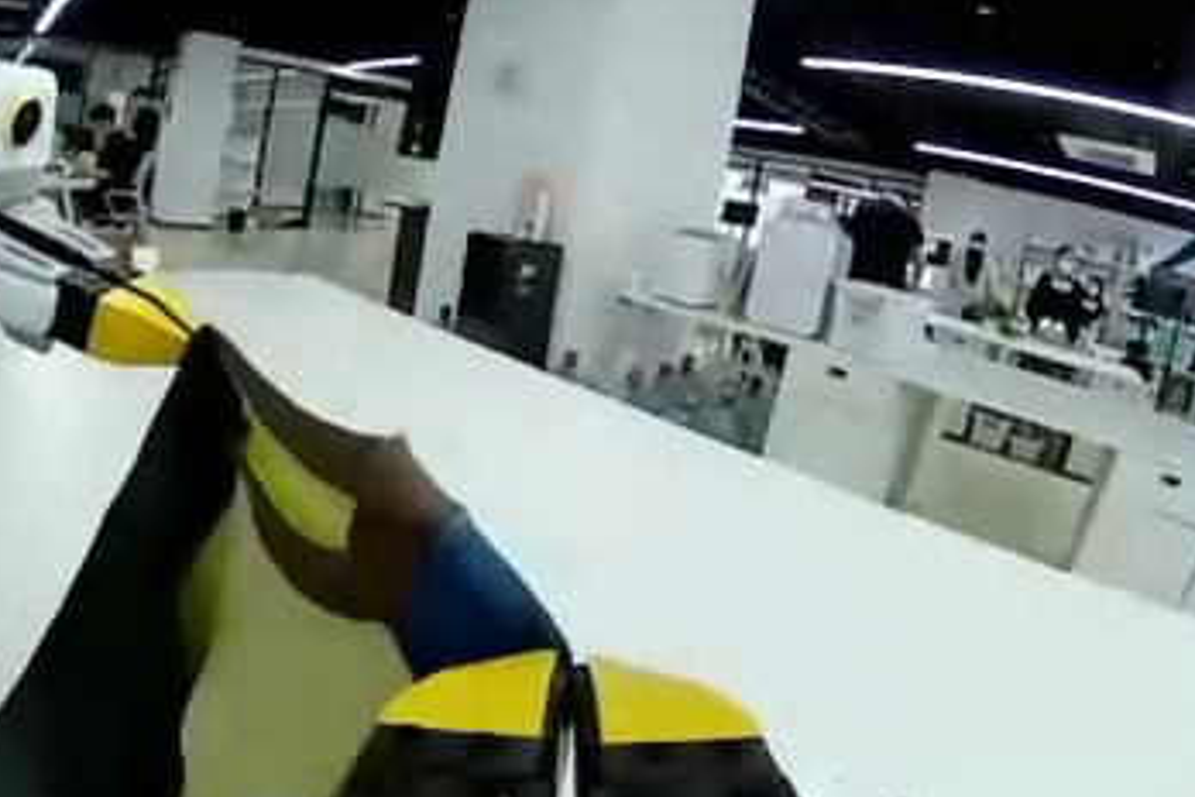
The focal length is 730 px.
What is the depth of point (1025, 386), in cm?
232.8
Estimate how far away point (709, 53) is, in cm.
325.1
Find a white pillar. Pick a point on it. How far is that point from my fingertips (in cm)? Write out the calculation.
Where the fingertips would meet: at (618, 614), depth: about 12.8 cm
White pillar: at (609, 12), depth: about 281.4 cm
Forward = object depth - fingertip depth = 281.4 - 12.8 = 268.6 cm
Right of the fingertips: about 20.1 cm
Down from the fingertips: about -132.9 cm
Distance = sqrt(forward^2 + right^2 + down^2) = sqrt(268.6^2 + 20.1^2 + (-132.9)^2) = 300.4 cm
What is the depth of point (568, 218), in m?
2.924
